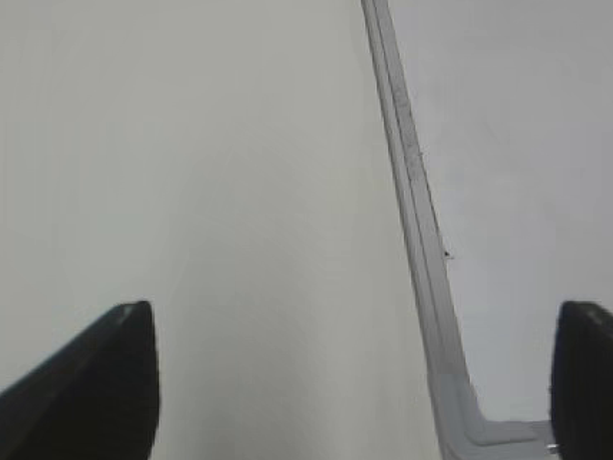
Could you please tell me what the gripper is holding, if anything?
Nothing
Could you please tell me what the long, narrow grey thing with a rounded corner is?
It looks like a grey frame or edging strip along the border of a white panel.
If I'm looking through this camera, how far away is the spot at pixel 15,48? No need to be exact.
57 centimetres
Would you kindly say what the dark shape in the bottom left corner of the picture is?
A gripper finger
